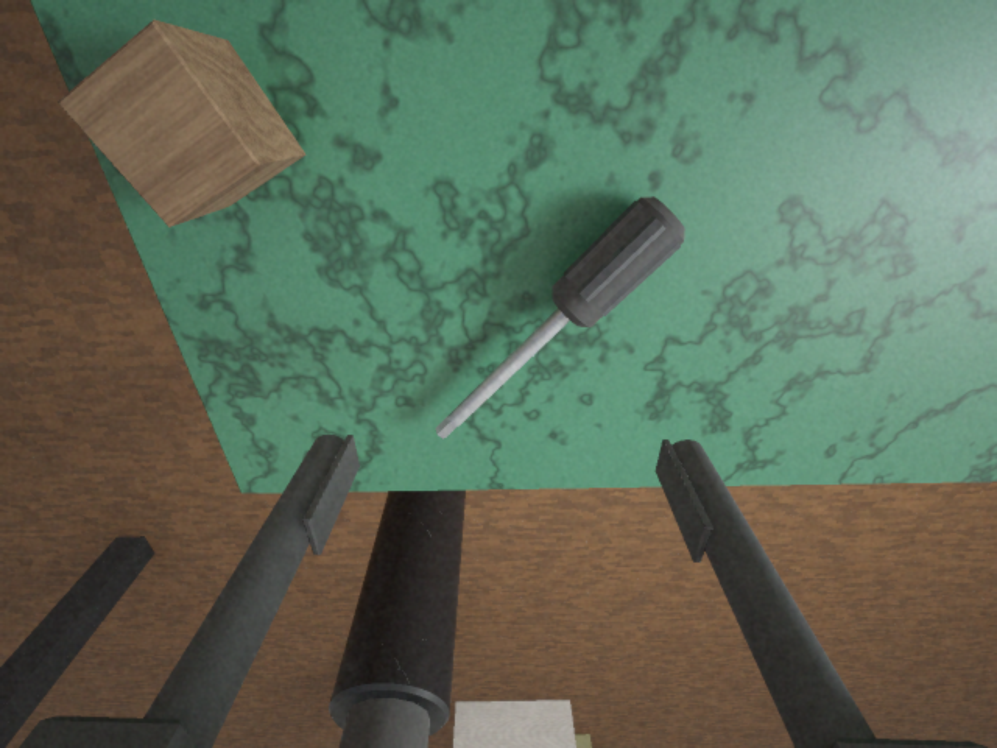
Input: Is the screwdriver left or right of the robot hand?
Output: Right.
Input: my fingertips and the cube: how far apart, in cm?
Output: 12.5cm.
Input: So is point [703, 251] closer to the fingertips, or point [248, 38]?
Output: Point [703, 251].
